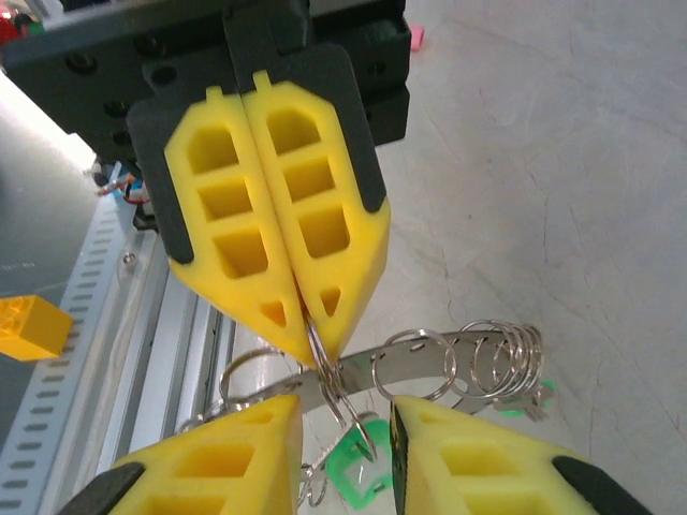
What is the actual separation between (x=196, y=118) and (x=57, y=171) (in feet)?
1.40

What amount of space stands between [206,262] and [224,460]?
0.130 feet

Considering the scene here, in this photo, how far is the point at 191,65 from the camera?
101mm

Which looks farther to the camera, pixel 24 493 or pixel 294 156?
pixel 24 493

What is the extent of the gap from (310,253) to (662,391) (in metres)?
0.24

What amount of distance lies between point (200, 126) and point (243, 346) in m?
0.22

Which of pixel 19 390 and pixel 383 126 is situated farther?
pixel 19 390

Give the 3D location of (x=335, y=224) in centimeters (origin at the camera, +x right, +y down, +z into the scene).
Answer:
(-0.1, -0.8, 9.5)

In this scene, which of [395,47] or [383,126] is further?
[383,126]

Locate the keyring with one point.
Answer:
[430, 359]

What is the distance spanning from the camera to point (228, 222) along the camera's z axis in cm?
9.1

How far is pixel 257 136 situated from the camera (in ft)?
0.30

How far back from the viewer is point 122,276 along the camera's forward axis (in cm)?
33.8

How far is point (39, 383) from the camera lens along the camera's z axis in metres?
0.30

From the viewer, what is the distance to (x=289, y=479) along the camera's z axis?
0.255ft

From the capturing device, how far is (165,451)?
0.07 m

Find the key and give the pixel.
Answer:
[360, 472]

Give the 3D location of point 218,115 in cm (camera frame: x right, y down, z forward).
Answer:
(-2.6, -3.1, 9.2)

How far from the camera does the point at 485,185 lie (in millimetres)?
330
